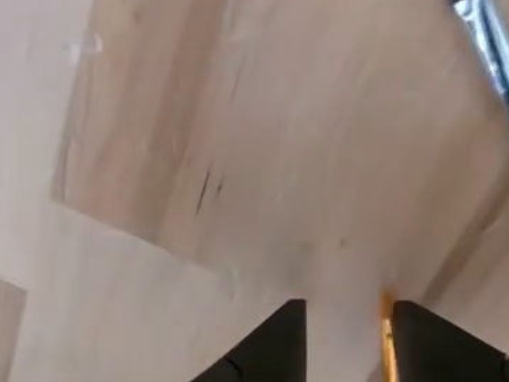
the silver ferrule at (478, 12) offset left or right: Right: 2.2 centimeters
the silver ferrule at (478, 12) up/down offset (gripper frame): Up: 6.7 centimeters
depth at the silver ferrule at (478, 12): 8.6 centimeters
